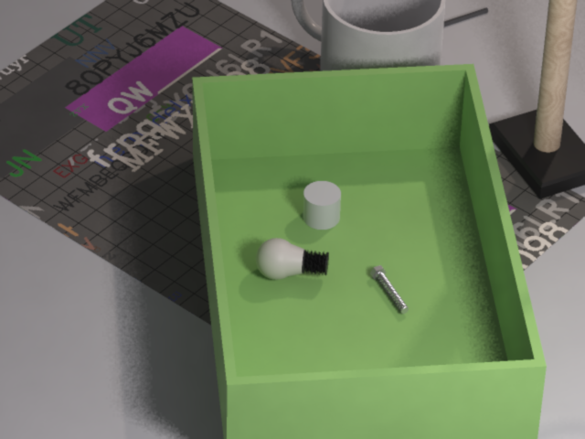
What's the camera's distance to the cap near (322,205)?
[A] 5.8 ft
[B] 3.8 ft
[A] 5.8 ft
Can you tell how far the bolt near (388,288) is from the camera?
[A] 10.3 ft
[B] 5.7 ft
[B] 5.7 ft
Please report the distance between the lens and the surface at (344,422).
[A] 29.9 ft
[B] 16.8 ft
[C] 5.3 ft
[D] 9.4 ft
[C] 5.3 ft
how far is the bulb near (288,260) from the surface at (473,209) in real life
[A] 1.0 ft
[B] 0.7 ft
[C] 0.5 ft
[C] 0.5 ft
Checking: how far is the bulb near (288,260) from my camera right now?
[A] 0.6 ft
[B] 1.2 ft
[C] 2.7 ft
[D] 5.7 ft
[D] 5.7 ft
